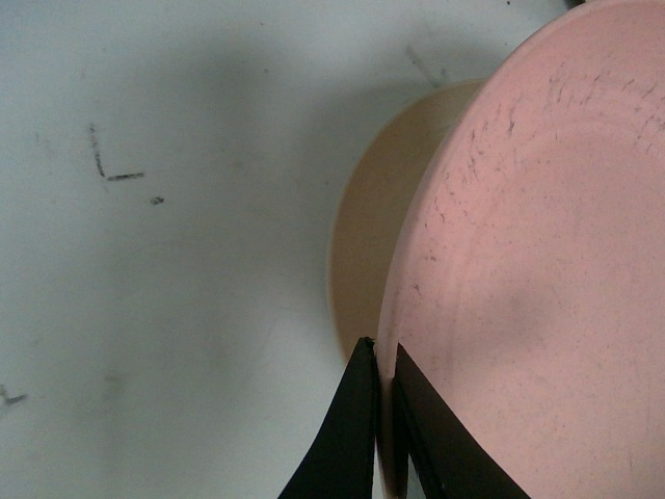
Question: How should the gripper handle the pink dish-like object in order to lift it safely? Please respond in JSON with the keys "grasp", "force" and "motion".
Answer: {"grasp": "pinch the rim between the two fingers", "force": "firm but gentle", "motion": "lift slowly and keep the object level"}

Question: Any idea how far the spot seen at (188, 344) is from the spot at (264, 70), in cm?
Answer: 14.8

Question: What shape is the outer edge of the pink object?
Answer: Curved, like a circular arc

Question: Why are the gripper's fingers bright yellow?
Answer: The gripper's fingers are not yellow; they are black.

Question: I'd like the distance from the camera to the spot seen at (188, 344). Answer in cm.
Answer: 19.1

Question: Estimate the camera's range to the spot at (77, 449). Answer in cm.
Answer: 17.4

